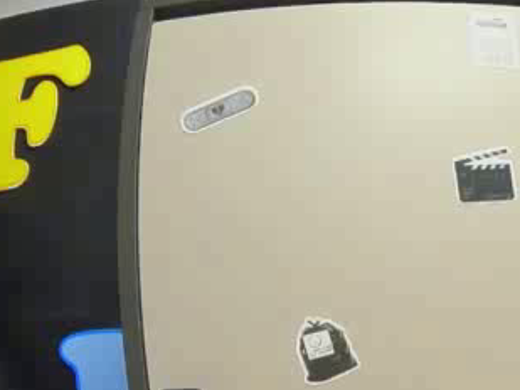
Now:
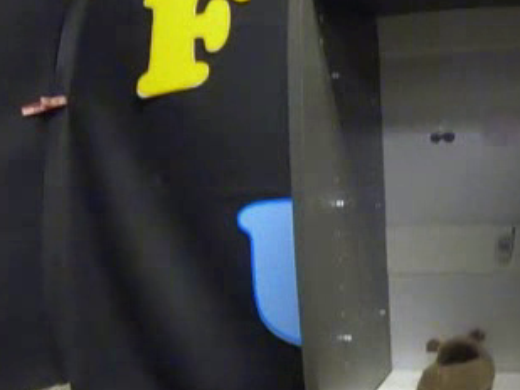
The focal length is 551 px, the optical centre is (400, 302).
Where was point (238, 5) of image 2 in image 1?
[67, 90]
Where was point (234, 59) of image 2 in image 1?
[58, 155]
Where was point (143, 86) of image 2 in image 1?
out of view
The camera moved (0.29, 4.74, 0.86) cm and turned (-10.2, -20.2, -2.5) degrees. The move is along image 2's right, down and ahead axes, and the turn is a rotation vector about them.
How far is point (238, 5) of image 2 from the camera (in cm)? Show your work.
Same point in image 1: (67, 90)
Lens distortion: too large to triangulate
Depth by eye ≈ 82.7 cm
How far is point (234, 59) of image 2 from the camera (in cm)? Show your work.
Same point in image 1: (58, 155)
Lens distortion: too large to triangulate
Depth by eye ≈ 84.8 cm
